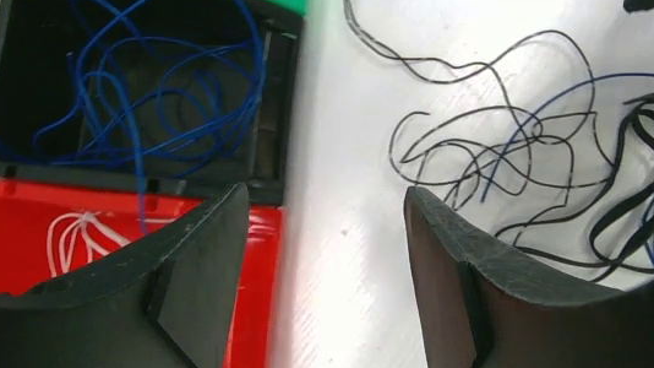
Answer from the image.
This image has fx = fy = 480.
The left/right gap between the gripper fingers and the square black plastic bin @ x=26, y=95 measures 193 millimetres left.
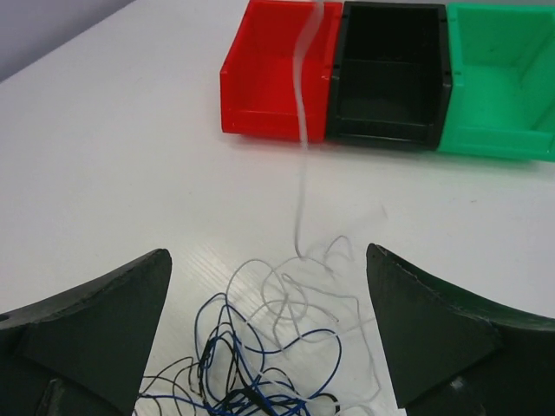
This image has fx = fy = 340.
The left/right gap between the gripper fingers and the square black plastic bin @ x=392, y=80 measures 158 millimetres right.
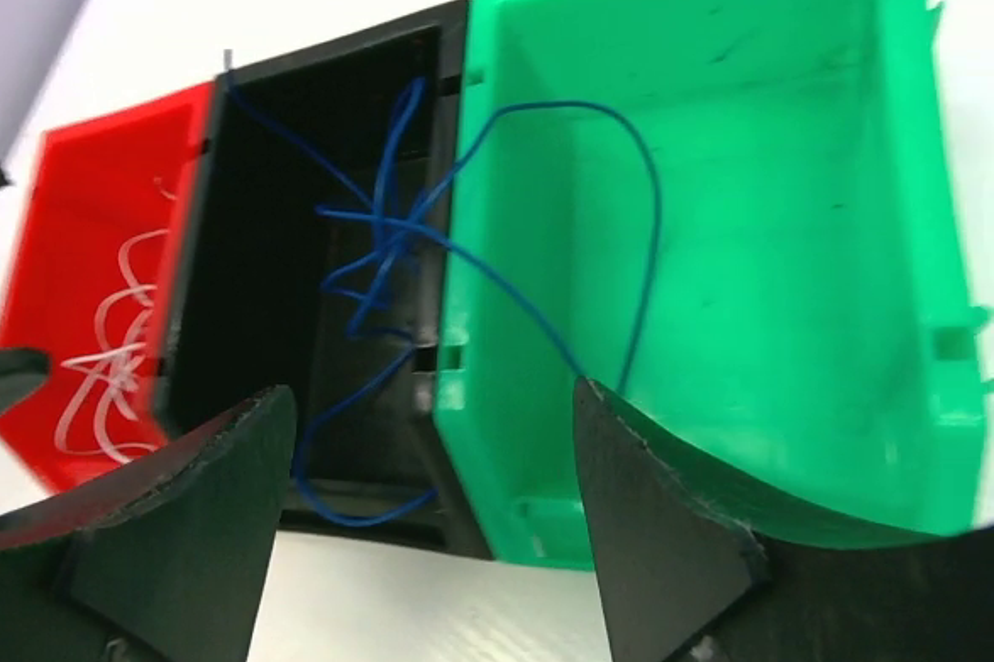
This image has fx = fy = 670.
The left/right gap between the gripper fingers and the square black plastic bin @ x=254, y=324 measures 80 millimetres left.
